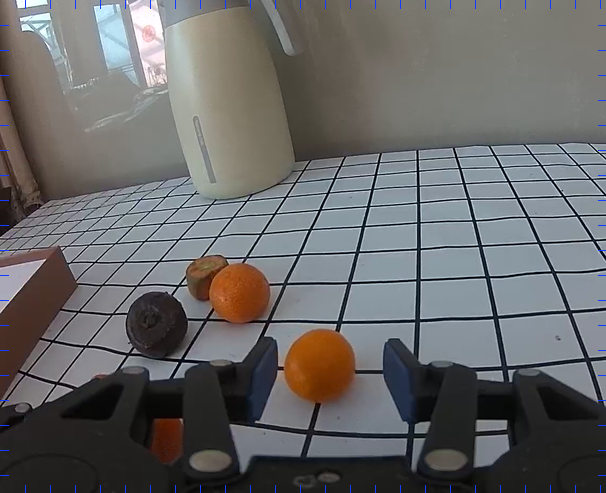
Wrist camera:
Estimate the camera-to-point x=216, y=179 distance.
44.8 centimeters
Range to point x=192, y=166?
46.3 centimeters
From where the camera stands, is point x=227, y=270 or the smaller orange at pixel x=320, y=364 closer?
the smaller orange at pixel x=320, y=364
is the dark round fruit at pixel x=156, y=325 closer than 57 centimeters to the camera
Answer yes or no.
yes
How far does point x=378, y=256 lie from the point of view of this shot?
29.6 centimeters
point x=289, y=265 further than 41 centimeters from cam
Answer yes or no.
no
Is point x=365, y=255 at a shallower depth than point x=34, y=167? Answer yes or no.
yes
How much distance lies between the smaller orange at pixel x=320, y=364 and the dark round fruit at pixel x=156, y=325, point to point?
11.8 centimeters
